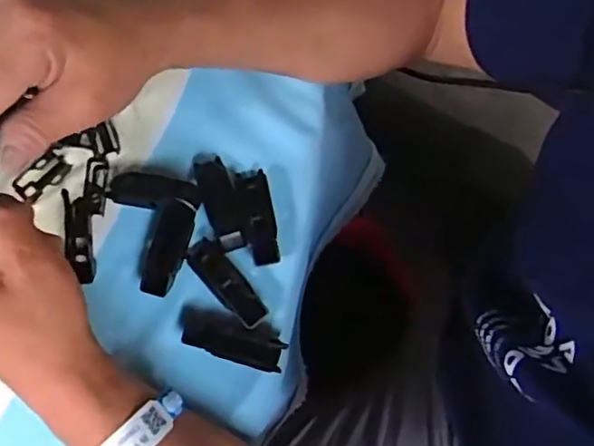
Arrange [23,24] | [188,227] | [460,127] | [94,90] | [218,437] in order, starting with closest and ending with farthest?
[23,24], [94,90], [218,437], [188,227], [460,127]

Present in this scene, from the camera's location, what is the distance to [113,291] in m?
0.397

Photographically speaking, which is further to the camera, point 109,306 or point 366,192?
point 366,192

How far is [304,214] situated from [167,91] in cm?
13.4

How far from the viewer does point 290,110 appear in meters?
0.433

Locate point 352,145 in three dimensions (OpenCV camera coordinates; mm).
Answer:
(49, -68, 518)

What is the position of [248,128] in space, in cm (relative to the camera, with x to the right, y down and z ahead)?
(-3.5, -6.9, 43.1)

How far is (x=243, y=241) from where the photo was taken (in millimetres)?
406

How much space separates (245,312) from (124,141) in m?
0.152

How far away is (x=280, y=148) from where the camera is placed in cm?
43.0

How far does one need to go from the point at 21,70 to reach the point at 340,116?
0.868ft

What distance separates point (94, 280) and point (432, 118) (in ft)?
1.470

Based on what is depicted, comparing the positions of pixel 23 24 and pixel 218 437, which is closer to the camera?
pixel 23 24

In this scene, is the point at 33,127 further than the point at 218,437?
No

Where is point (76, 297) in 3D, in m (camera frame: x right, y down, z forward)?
(-0.122, 0.041, 0.328)

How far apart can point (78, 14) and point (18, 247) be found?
4.99 inches

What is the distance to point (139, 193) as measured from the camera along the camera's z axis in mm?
402

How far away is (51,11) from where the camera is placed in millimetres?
298

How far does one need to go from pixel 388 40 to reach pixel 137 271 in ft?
0.769

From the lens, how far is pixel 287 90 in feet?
1.418

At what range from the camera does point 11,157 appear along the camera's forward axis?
318 millimetres

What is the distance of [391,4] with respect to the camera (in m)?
0.399

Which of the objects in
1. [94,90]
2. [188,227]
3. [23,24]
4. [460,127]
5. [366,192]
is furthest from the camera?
[460,127]
